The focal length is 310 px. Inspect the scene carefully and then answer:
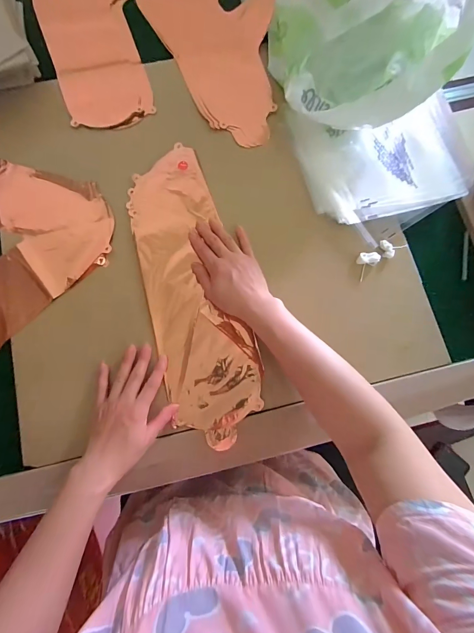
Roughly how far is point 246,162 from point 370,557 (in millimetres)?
512

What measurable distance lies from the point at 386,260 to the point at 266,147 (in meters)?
0.258

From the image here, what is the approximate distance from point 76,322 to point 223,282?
21.2 cm

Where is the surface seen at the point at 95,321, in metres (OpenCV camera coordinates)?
(-0.199, 0.006, 0.428)

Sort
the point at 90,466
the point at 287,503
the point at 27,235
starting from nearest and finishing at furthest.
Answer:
1. the point at 90,466
2. the point at 287,503
3. the point at 27,235

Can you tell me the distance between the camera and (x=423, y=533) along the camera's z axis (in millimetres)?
247

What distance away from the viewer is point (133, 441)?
37.4cm

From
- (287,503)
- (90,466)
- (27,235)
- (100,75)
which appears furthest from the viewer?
(100,75)

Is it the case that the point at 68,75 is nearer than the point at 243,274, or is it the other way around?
the point at 243,274

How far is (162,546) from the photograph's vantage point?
0.340 metres

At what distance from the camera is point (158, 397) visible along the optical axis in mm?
413

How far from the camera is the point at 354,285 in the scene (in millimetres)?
472

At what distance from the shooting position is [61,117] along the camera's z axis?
47.2 cm

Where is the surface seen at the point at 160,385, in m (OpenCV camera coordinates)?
(-0.103, 0.091, 0.414)

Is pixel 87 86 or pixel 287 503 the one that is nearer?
pixel 287 503

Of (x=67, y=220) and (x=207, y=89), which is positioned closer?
(x=67, y=220)

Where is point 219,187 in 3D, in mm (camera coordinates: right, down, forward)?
(-28, -199, 473)

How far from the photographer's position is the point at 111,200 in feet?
1.496

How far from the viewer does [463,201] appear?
505 mm

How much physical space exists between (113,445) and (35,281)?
0.256 m

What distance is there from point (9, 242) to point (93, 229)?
4.99 inches

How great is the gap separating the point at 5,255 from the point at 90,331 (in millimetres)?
177

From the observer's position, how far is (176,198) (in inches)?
18.29
